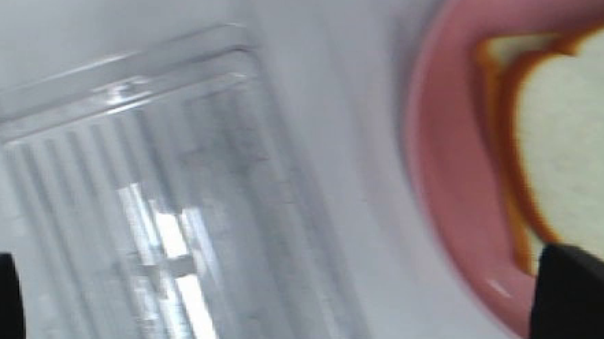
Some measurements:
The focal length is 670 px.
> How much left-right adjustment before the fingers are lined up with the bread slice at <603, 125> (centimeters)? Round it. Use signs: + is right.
15
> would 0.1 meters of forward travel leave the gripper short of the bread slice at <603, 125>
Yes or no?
yes
